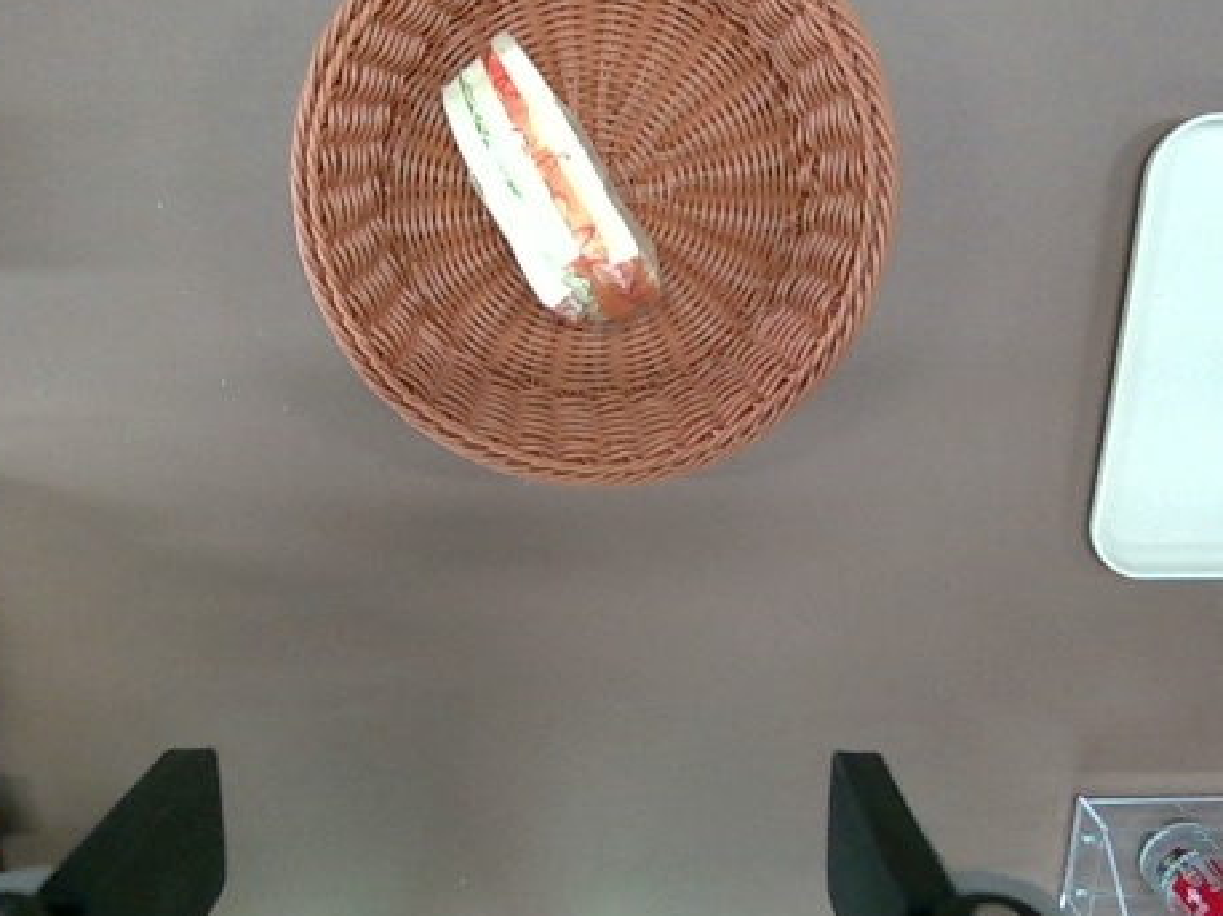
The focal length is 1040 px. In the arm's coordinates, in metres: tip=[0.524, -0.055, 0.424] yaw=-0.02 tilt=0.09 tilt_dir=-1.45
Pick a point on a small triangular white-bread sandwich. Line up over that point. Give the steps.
Small triangular white-bread sandwich: at (546, 182)
Spot straight below the gripper: (574, 339)
Error right in the picture ≈ -0.010 m
Error up in the picture ≈ 0.084 m
Picture right, in the arm's axes = (cos(yaw), sin(yaw)) = (cos(-0.02), sin(-0.02)) = (1.000, -0.020)
Picture up, in the arm's axes = (-sin(yaw), cos(yaw)) = (0.020, 1.000)
Move = error right × picture right + error up × picture up = -0.010 × (1.000, -0.020) + 0.084 × (0.020, 1.000) = (-0.008, 0.084) m
Goal = tip + move = (0.524, -0.055) + (-0.008, 0.084) = (0.516, 0.029) m
Distance to move = √((-0.008)² + 0.084²) = 0.084 m
Lined up before the move (within 0.02 m)? 0.084 ≥ 0.02, so no
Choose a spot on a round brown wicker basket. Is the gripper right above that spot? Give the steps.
Round brown wicker basket: at (789, 289)
Spot straight below the gripper: (574, 339)
Error right in the picture ≈ 0.114 m
Error up in the picture ≈ 0.027 m
Picture right, in the arm's axes = (cos(yaw), sin(yaw)) = (cos(-0.02), sin(-0.02)) = (1.000, -0.020)
Picture up, in the arm's axes = (-sin(yaw), cos(yaw)) = (0.020, 1.000)
Move = error right × picture right + error up × picture up = 0.114 × (1.000, -0.020) + 0.027 × (0.020, 1.000) = (0.115, 0.025) m
Goal = tip + move = (0.524, -0.055) + (0.115, 0.025) = (0.639, -0.030) m
Distance to move = √(0.115² + 0.025²) = 0.118 m
Lined up (within 0.02 m)? 0.118 ≥ 0.02, so no
